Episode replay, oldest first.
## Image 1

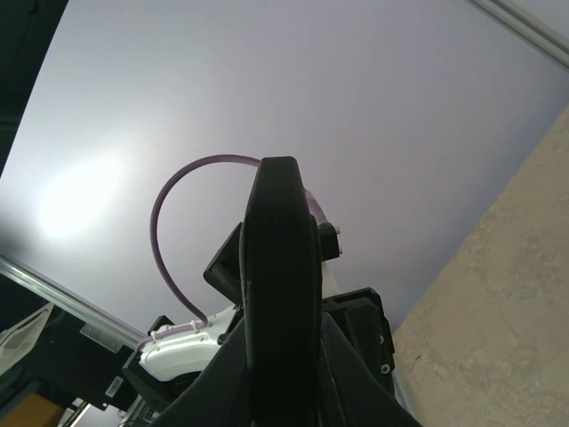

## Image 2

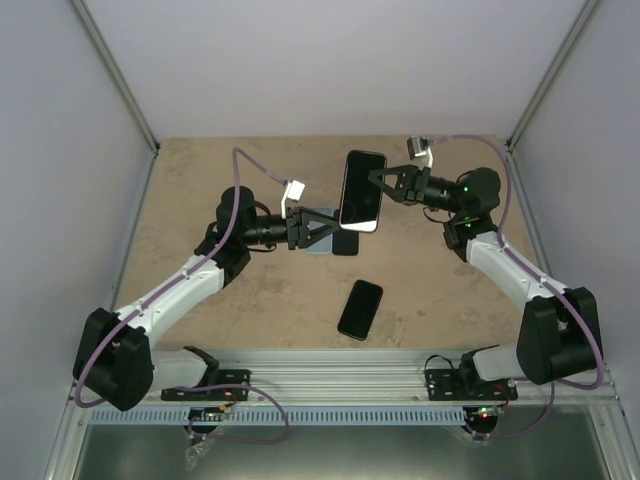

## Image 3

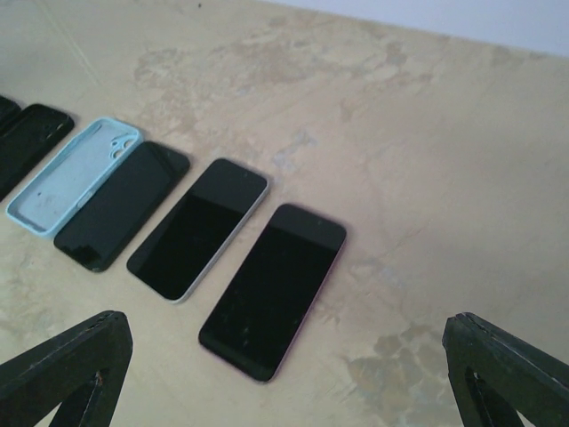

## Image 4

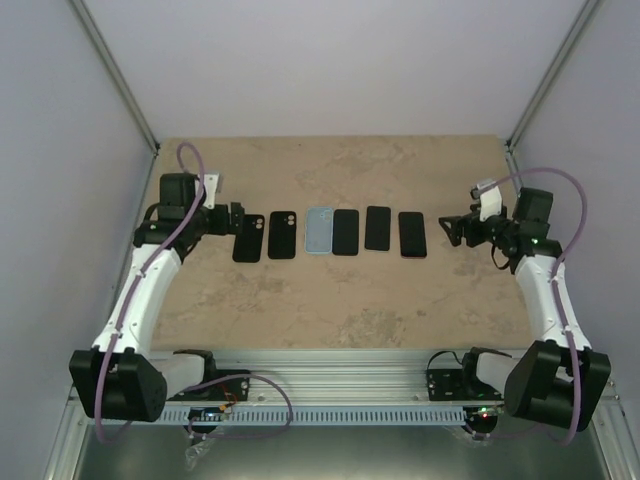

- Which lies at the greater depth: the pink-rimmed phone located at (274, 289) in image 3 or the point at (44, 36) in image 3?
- the point at (44, 36) in image 3
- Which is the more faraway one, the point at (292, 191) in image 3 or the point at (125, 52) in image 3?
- the point at (125, 52) in image 3
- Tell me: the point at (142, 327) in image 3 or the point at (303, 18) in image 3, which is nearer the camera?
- the point at (142, 327) in image 3
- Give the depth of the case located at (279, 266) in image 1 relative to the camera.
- 6.2cm
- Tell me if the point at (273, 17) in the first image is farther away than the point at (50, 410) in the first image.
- no
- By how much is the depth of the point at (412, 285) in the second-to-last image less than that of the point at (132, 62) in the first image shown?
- 41.2cm
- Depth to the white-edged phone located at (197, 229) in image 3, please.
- 32.6cm
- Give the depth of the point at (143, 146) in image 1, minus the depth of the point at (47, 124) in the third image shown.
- 30.6cm
